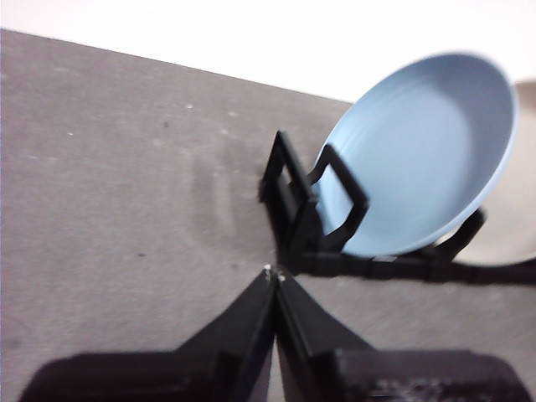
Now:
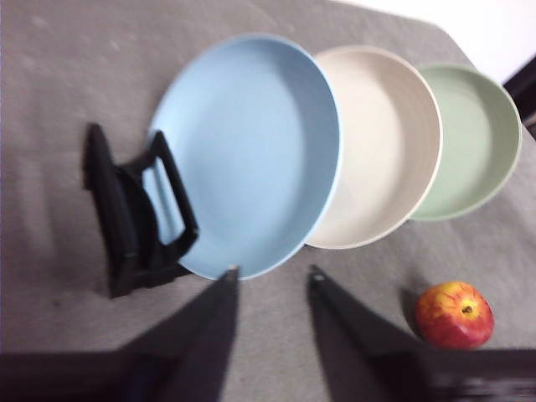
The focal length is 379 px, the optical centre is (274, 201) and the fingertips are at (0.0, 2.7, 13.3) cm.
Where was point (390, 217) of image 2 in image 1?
out of view
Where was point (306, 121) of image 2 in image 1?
[474, 124]
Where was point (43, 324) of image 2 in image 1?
[224, 277]
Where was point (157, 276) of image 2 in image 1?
[321, 265]
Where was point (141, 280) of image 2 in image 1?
[307, 263]
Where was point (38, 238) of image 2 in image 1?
[224, 223]
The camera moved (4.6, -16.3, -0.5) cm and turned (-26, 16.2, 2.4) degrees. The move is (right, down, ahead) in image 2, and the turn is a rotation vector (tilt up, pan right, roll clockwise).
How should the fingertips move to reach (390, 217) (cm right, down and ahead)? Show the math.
Match in image 1: out of view, so can't triangulate
Depth: about 34.6 cm
Right of the camera = (x - centre x) * depth / focal length = (390 - 274) * 34.6 / 379 = 10.6 cm
Down from the camera = (y - centre y) * depth / focal length = (217 - 201) * 34.6 / 379 = 1.5 cm
From the fingertips = (right, down, depth) - fingertips = (10.6, 1.5, 34.6) - (0.0, 2.7, 13.3) = (10.6, -1.2, 21.3) cm
Is that point where the fingertips would close? no
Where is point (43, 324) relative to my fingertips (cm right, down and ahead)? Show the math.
Match in image 1: (224, 277)
Lens distortion: small
With the camera's turn undone = (224, 277) rotated by (26, -16.2, -2.4) degrees = (104, 104)
Disparity in y = 104 - 324 = -220 px
Pixels from centre = 104 - 201 = -97 px
Depth = (focal length * move down - pixels from centre * move ahead) / disparity = (379 * (-16.3) - (-97) * (-0.5)) / (-220) = (-6177.7 - 48.5) / (-220) = -6226.2 / (-220) = 28.3 cm
Right of the camera: about -17.1 cm
Down from the camera: about 9.1 cm
From the fingertips = (right, down, depth) - fingertips = (-17.1, 9.1, 28.3) - (0.0, 2.7, 13.3) = (-17.1, 6.4, 15.0) cm
Is that point where the fingertips would close? no
